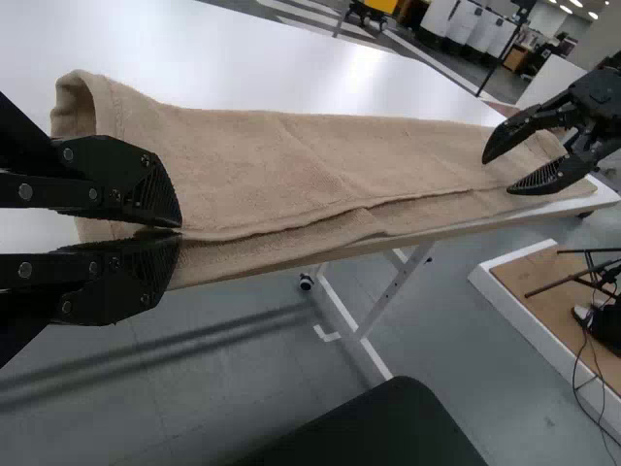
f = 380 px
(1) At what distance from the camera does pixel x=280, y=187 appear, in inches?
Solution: 12 in
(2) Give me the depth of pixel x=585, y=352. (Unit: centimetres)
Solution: 153 cm
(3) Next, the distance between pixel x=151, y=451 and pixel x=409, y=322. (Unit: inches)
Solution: 38 in
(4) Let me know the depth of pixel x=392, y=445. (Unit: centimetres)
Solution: 68 cm
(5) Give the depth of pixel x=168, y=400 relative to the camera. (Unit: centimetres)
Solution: 93 cm
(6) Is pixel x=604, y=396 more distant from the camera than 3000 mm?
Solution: no
